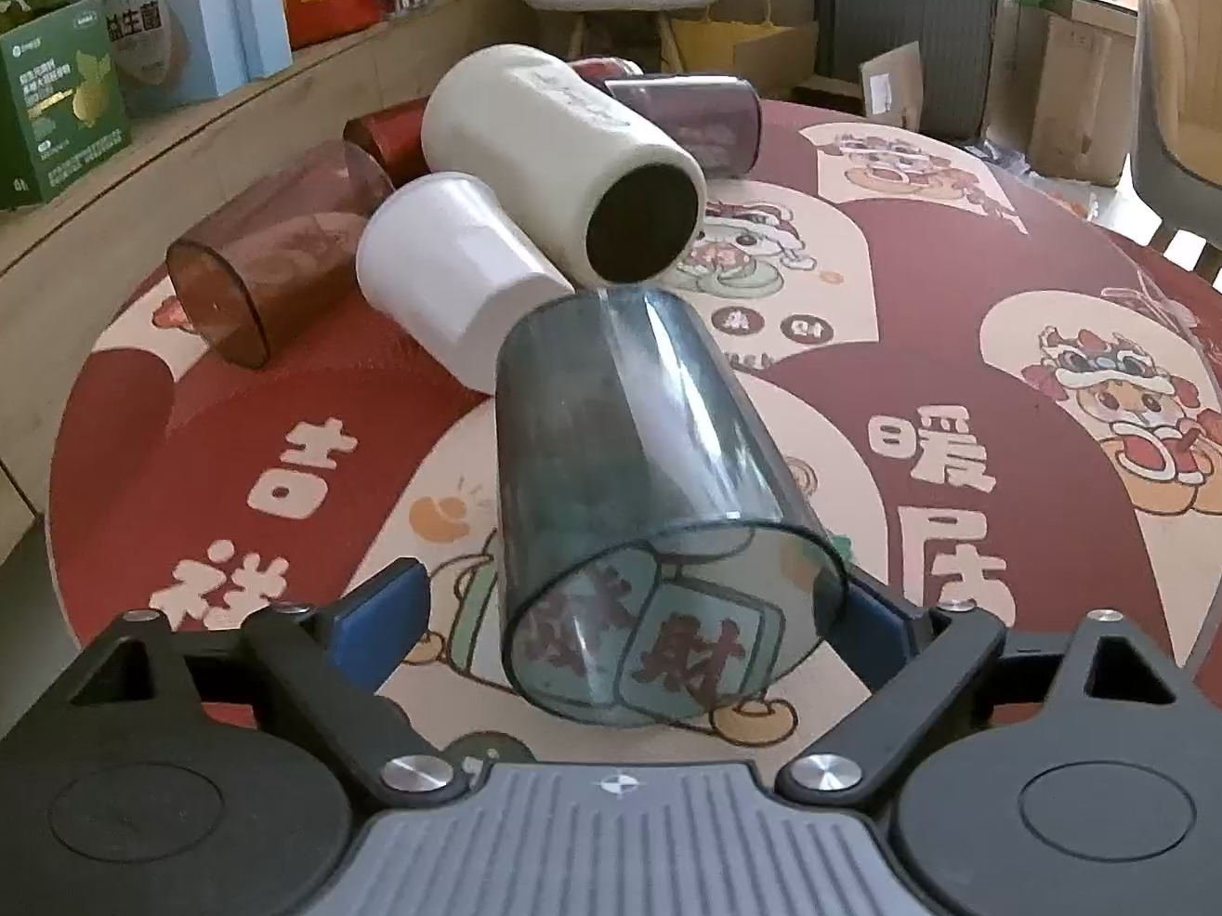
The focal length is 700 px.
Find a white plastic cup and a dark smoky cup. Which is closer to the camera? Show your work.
White plastic cup: at (456, 277), depth ≈ 21.8 cm
Dark smoky cup: at (693, 119), depth ≈ 34.6 cm
Comparison: 21.8 < 34.6
Closer: white plastic cup
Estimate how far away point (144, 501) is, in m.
0.206
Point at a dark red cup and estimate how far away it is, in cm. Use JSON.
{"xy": [382, 133], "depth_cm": 32.6}
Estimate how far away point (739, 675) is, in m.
0.150
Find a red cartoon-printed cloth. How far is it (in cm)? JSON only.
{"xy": [1051, 295], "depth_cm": 29.2}
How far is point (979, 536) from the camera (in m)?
0.186
